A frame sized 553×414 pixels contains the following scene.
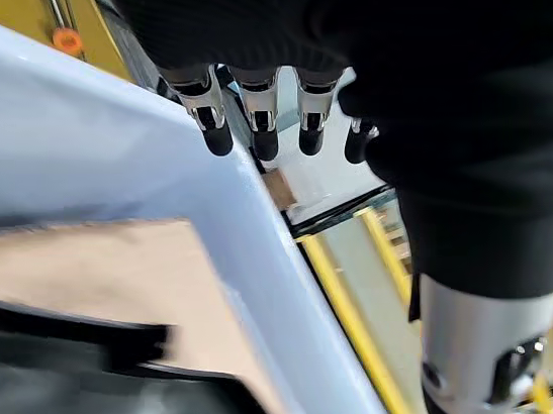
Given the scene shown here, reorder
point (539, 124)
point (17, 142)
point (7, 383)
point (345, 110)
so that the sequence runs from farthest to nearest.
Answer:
point (17, 142) → point (7, 383) → point (345, 110) → point (539, 124)

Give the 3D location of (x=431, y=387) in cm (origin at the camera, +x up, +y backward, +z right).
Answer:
(-4.5, -7.6, 3.9)

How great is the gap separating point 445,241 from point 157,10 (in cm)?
7.8

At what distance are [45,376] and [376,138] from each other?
138mm

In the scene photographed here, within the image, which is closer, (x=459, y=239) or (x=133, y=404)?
(x=459, y=239)

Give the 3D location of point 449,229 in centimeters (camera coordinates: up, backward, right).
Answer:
(-0.4, -6.0, 3.3)

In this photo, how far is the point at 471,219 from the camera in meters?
0.056

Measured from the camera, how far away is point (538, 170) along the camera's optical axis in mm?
49

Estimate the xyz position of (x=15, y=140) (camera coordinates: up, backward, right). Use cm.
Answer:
(3.3, -16.5, -13.3)

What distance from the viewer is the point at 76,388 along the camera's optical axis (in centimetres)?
11.8

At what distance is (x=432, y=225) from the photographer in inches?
2.43

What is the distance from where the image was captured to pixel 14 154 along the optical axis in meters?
0.170

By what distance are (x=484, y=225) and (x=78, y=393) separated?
14.5 centimetres

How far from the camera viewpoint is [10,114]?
0.504 ft

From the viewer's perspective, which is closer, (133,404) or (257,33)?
(257,33)

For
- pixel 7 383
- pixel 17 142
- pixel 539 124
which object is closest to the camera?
pixel 539 124

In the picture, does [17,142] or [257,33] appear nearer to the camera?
[257,33]

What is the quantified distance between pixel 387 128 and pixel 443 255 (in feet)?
0.091

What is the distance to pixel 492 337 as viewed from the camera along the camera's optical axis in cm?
6.2

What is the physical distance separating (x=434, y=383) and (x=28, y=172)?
8.67 inches

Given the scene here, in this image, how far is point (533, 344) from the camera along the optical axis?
0.062 m

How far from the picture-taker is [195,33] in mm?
76
